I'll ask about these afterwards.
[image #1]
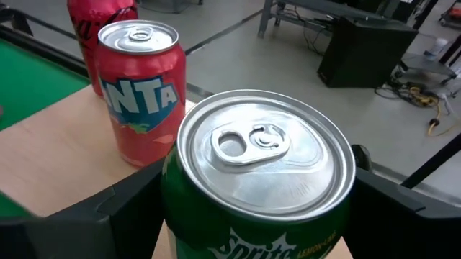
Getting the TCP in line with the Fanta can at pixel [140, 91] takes 7 cm to the left and 2 cm up.
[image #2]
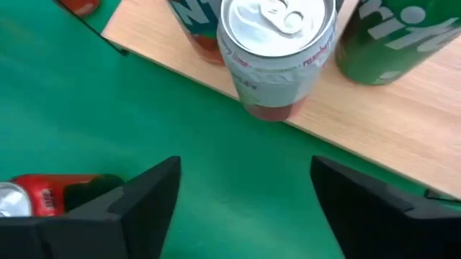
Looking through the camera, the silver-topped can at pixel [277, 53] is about 11 cm away.
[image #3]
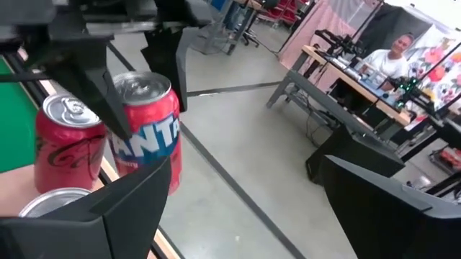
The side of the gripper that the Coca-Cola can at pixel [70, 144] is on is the left.
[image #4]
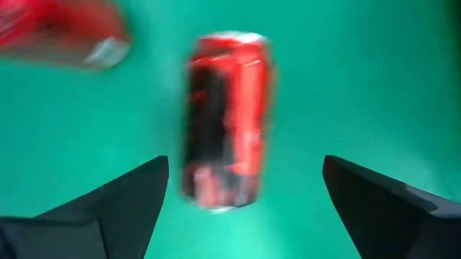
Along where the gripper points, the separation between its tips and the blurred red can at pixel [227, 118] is 5 cm.
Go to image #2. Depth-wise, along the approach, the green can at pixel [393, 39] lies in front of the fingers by 5 cm.
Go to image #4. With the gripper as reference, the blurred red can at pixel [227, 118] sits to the left.
